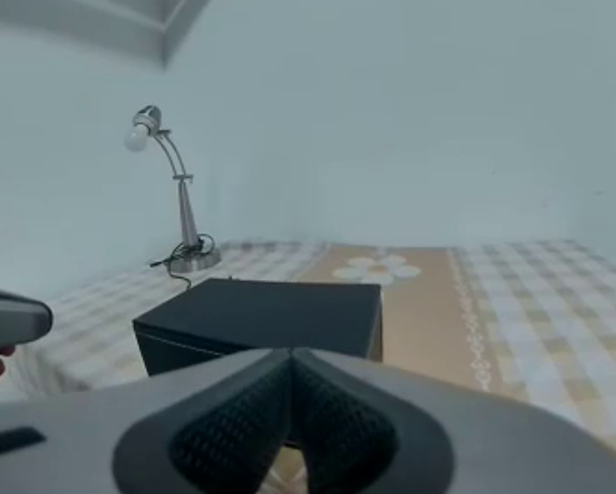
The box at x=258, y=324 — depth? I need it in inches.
8.4 in

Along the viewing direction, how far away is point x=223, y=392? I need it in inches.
2.8 in

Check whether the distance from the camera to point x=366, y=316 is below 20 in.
yep

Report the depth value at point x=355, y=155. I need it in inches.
27.7 in

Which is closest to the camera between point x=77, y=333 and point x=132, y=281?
point x=77, y=333

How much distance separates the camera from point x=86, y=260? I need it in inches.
25.6 in

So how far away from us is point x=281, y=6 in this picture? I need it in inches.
25.6 in

